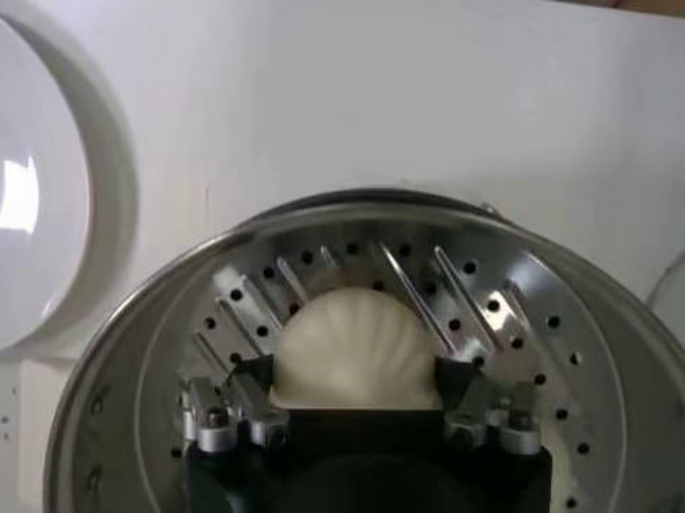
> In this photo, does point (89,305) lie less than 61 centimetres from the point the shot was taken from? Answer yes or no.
yes
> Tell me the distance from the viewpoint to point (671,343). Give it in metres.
0.174 metres
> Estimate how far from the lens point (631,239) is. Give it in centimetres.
38.6 centimetres
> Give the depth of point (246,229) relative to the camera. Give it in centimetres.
18.7 centimetres
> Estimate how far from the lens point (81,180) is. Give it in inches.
14.7 inches
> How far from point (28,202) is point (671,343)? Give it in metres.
0.460 metres
